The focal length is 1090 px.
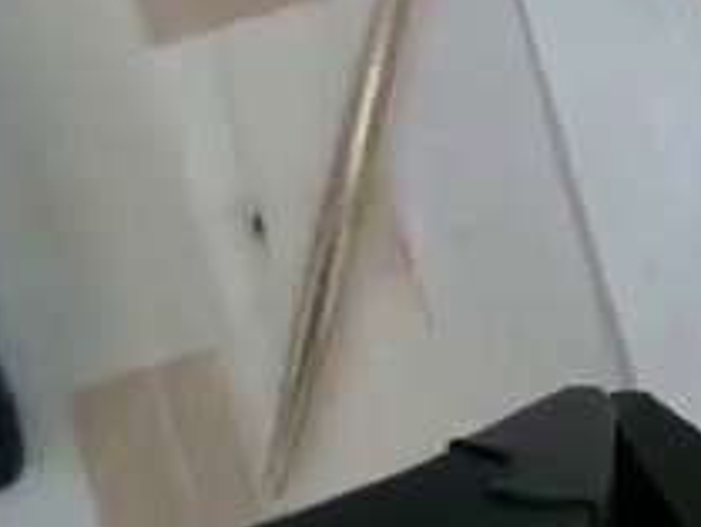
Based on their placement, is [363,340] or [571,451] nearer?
[571,451]

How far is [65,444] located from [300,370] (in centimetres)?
5.8

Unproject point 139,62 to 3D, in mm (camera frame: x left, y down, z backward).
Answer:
(49, -48, -268)

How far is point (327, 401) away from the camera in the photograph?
0.262 metres

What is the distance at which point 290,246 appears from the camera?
0.866ft

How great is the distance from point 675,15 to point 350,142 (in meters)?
0.085

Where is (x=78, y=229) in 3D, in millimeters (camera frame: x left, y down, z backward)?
(63, -8, -269)

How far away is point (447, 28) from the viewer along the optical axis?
0.261 metres

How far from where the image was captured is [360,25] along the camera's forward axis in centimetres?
26.4

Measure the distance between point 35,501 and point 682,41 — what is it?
0.620ft

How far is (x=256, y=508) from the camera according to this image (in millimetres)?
264

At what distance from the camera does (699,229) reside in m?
0.254

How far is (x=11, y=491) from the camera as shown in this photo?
26.9cm

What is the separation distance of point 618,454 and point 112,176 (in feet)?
0.656

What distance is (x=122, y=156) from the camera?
0.268 m

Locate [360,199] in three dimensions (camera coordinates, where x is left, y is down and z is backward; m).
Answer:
(-0.003, -0.015, -0.263)

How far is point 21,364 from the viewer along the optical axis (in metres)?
0.269

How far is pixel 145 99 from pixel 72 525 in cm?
10.2

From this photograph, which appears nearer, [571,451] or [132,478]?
[571,451]
